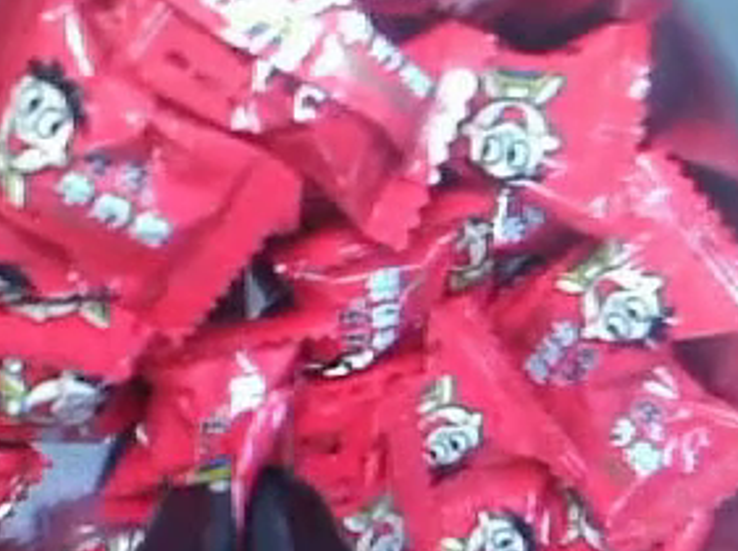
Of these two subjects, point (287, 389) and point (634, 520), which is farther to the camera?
point (634, 520)

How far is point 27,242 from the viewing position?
157 millimetres

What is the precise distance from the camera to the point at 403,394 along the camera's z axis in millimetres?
190

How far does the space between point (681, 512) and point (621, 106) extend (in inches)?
2.63

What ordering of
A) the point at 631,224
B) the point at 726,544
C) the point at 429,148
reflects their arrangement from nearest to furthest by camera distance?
the point at 429,148, the point at 631,224, the point at 726,544

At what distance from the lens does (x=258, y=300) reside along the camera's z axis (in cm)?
17.8

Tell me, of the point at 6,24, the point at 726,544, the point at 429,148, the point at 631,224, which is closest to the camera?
the point at 6,24

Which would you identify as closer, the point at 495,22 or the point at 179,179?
the point at 179,179

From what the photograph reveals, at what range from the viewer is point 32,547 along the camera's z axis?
0.184m

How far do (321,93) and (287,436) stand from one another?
5.5 cm

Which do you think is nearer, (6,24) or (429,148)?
(6,24)

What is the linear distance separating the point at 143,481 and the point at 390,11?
0.242ft

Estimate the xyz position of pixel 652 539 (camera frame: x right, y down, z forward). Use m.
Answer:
(0.043, 0.040, 0.204)

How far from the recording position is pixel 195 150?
0.475 feet

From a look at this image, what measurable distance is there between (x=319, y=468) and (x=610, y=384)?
4.4 centimetres

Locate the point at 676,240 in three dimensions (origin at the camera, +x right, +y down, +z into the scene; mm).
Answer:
(42, -5, 184)

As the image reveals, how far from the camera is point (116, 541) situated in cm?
18.2

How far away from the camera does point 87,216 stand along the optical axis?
0.147 m

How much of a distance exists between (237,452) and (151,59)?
5.6 cm

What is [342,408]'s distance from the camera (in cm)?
19.2

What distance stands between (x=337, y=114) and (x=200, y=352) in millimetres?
39

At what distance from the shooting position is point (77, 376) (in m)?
0.155

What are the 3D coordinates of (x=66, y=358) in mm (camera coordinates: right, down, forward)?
(-36, 10, 154)
